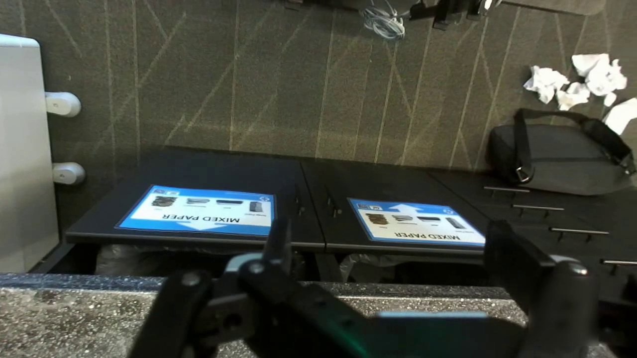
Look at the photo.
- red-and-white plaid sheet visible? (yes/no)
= No.
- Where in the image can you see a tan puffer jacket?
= No tan puffer jacket visible.
- Find the black strapped bag and give the pixel.
= (572, 168)
